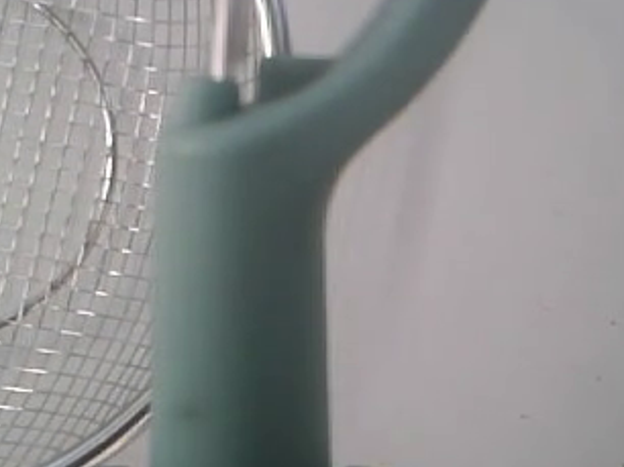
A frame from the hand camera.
[INFO] lens-to-peeler at <239, 308> distance: 10.1 centimeters
[INFO] the spot at pixel <478, 406> depth (from camera): 27.4 centimeters
[INFO] camera-to-spot at pixel <463, 394> distance: 27.5 centimeters
[INFO] measured depth of the spot at pixel <608, 235>: 28.3 centimeters
[INFO] the spot at pixel <119, 235> depth (from camera): 27.4 centimeters
